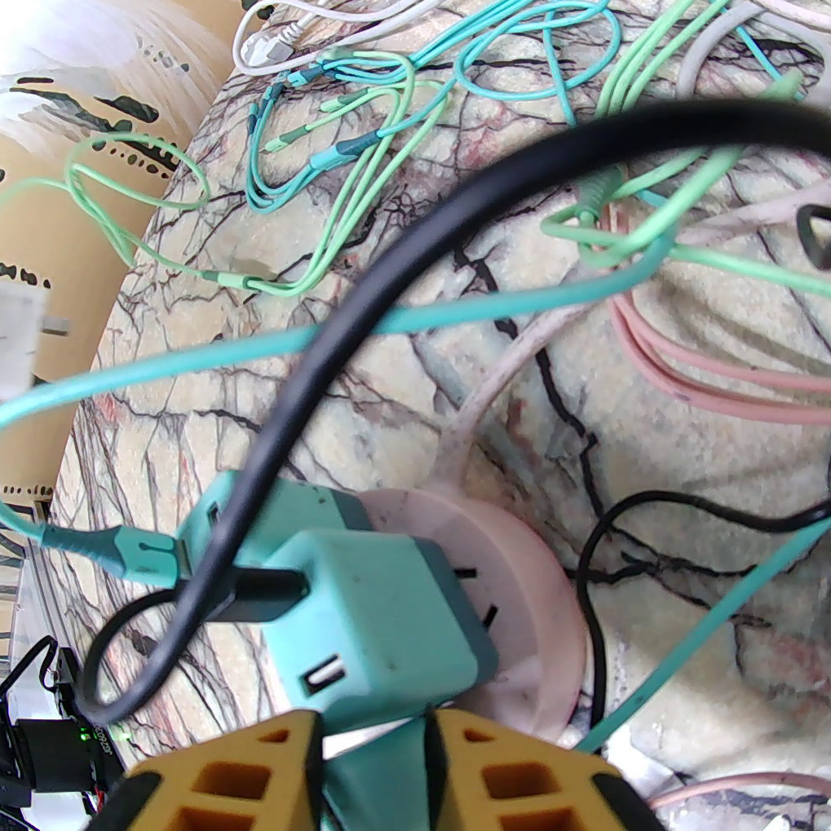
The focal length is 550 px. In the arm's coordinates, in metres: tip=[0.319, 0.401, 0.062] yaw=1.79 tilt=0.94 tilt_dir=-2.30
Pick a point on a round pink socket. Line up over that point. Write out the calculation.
Round pink socket: pixel (518, 589)
Spot straight below the gripper: (393, 691)
Error right in the image ~ 0.006 m
Error up in the image ~ 0.016 m
Image right, in the arm's axes = (cos(yaw), sin(yaw)) = (cos(1.79), sin(1.79)) = (-0.217, 0.976)
Image up, in the arm's axes = (-sin(yaw), cos(yaw)) = (-0.976, -0.217)
Move = error right * image right + error up * image up = 0.006 * (-0.217, 0.976) + 0.016 * (-0.976, -0.217) = (-0.017, 0.002) m
Goal = tip + move = (0.319, 0.401) + (-0.017, 0.002) = (0.302, 0.403) m
Distance to move = sqrt((-0.017)**2 + 0.002**2) = 0.017 m
Lined up before moving (within 0.02 m)? 0.017 < 0.02, so yes
